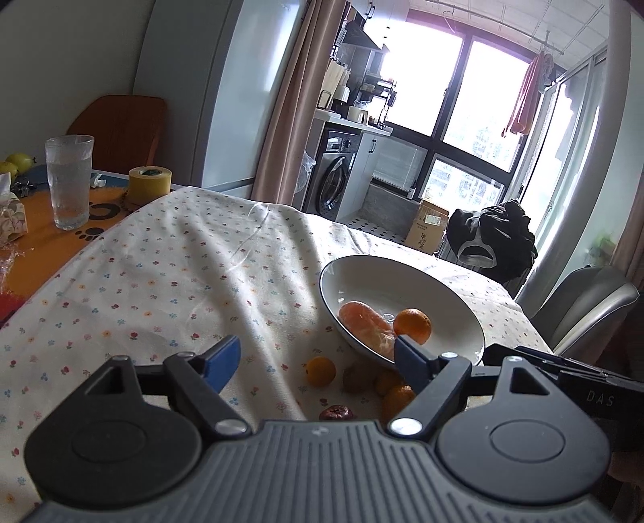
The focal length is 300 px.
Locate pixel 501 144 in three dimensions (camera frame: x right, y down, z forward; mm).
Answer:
(1666, -1122, 2177)

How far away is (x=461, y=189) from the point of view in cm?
258.4

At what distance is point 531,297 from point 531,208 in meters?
0.881

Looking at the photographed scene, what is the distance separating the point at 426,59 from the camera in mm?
2198

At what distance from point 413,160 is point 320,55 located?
1.871 meters

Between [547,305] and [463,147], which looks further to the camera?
[463,147]

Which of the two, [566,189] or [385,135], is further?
[385,135]

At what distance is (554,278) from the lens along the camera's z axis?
3.470 ft

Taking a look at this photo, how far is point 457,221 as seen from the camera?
1.210 meters

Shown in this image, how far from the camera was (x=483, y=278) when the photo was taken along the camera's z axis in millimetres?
571

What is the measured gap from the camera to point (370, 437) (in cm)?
5.5

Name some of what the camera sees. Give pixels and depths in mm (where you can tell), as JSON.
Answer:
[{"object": "loose fruit", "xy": [321, 371], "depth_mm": 239}, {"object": "tablecloth", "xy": [181, 274], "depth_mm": 313}, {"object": "windows", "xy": [455, 93]}, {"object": "cloth-covered counter", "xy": [161, 274], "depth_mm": 301}]

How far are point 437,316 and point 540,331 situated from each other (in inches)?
43.17

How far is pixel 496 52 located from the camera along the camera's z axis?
1825 mm

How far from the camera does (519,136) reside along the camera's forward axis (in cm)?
202.6

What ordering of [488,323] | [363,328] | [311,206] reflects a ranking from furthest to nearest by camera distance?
[311,206] → [488,323] → [363,328]

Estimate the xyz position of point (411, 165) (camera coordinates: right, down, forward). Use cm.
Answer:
(91.5, -100.6, 270.5)

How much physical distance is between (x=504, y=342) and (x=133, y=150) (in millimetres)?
1139
